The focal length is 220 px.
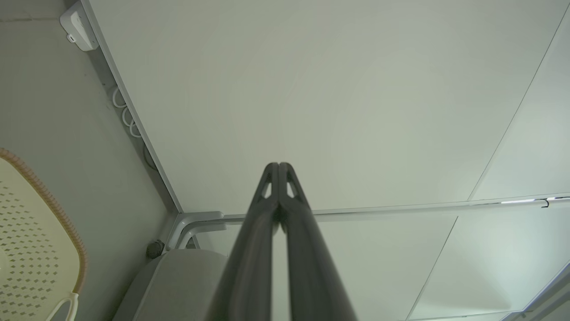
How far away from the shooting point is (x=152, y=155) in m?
0.74

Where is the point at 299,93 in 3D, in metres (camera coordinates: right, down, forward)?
(0.046, -0.168, 0.623)

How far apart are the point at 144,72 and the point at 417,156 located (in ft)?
2.91

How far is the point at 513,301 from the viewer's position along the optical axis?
132.8 cm

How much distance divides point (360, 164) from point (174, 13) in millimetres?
694

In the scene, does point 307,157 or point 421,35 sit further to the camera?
point 307,157

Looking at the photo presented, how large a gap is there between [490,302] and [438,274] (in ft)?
2.20

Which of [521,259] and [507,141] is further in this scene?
[521,259]

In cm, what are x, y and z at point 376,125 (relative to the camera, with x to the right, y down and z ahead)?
(29.1, -8.5, 67.9)

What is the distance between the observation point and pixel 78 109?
54.4cm

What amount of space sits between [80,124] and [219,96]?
36.1 cm

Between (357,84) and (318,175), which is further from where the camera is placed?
(318,175)

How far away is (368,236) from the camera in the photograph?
0.99 m

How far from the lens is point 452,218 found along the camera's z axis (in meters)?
0.91

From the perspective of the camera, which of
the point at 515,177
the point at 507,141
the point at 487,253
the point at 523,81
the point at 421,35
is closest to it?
the point at 421,35

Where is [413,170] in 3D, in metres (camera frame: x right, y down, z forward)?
(0.468, 0.063, 0.780)

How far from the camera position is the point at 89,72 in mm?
582

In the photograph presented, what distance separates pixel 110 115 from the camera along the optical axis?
65.2 centimetres

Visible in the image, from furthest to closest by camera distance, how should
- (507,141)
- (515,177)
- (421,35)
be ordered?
(515,177) → (507,141) → (421,35)

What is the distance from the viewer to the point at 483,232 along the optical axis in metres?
0.96

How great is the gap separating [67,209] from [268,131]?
54.0cm

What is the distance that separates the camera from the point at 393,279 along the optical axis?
3.934ft

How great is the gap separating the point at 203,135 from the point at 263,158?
208 mm
